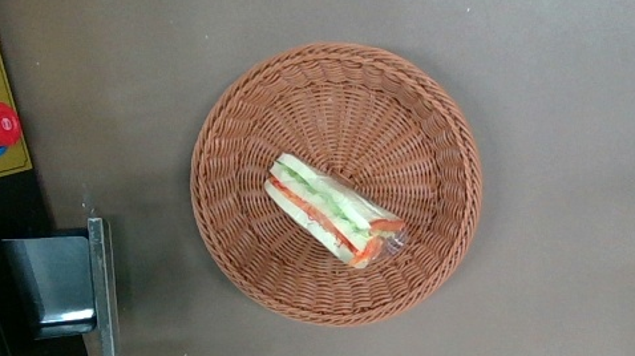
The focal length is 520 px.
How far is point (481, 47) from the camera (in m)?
0.526
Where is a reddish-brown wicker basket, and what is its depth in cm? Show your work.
Pixel: (354, 110)
Edges: (191, 184), (480, 184)
Size in pixels = 480 - 191 = 289 px
Actual size ≈ 29.0 cm
Distance from the camera = focal length · actual size / size in pixels = 520 · 29.0 / 289 = 52.2 cm
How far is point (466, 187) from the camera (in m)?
0.516
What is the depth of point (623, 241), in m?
0.588
